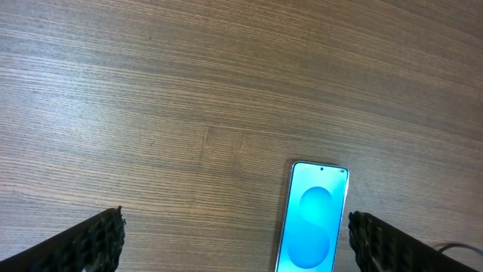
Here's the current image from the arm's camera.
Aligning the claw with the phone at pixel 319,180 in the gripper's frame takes 9 cm to the right and 9 cm down.
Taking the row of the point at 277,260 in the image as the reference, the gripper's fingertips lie above it.
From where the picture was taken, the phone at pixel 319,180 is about 28 cm away.
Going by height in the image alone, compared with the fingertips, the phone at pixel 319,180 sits higher.
